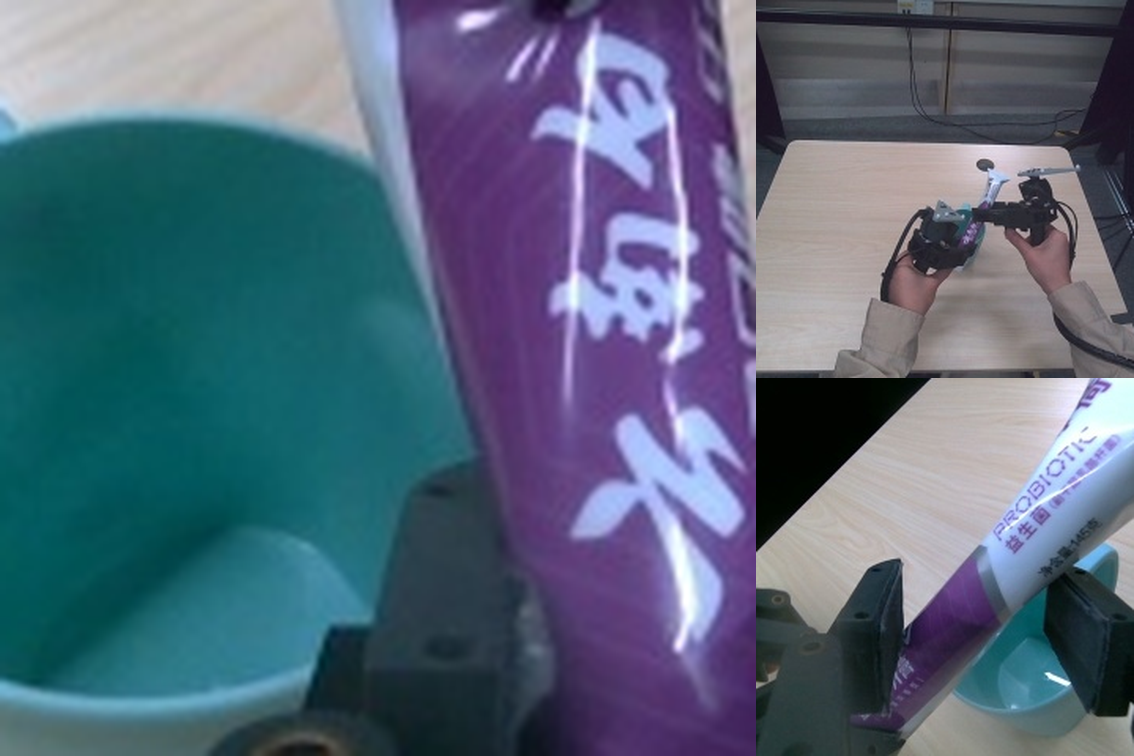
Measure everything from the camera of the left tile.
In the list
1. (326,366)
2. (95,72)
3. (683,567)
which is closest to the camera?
(683,567)

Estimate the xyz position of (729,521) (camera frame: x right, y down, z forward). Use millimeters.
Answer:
(24, 10, 83)

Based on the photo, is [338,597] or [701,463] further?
[338,597]

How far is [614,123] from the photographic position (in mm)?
85

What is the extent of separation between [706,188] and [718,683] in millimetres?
34

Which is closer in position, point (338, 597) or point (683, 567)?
point (683, 567)

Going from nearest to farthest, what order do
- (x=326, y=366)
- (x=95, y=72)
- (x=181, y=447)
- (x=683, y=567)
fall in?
(x=683, y=567) → (x=326, y=366) → (x=181, y=447) → (x=95, y=72)

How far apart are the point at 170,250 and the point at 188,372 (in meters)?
0.028

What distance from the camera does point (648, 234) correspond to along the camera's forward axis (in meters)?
0.084

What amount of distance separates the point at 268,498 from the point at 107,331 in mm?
53

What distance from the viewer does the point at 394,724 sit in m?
0.073

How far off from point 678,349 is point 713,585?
1.6 centimetres

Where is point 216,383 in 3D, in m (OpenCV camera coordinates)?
(-0.026, 0.001, 0.215)

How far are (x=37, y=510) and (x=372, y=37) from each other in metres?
0.142

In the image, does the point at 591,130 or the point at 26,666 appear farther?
the point at 26,666

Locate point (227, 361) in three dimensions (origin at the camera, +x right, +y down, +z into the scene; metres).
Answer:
(-0.024, -0.002, 0.210)

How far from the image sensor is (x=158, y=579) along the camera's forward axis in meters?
0.241

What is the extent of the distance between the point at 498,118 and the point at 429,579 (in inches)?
1.25

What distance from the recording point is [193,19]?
1.131 feet

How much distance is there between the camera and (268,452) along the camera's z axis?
8.98 inches

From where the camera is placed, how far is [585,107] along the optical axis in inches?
3.35

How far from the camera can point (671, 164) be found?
0.278 feet

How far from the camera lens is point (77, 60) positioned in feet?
1.091
